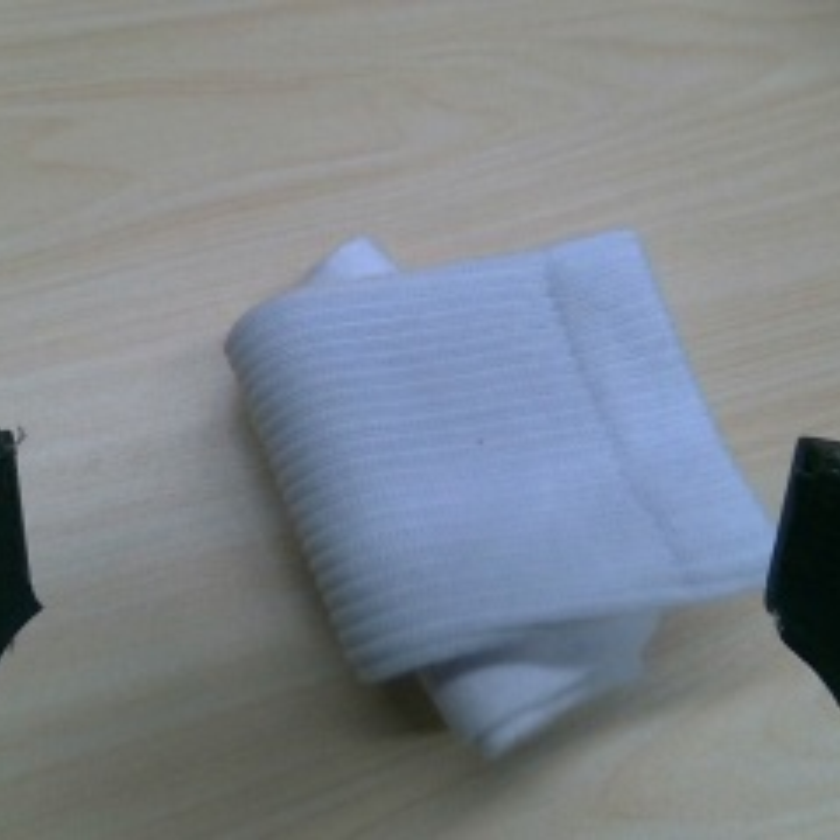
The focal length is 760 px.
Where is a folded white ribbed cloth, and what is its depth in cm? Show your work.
Pixel: (488, 474)
Edge pixels: (409, 272), (605, 690)
Apparent span = √((605 - 409)² + (690 - 272)²) = 462 px
Physical span ≈ 8.3 cm
Depth = focal length × physical span / apparent span = 760 × 8.3 / 462 = 13.7 cm
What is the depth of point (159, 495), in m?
0.16
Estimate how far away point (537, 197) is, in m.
0.20
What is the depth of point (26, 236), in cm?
18.5
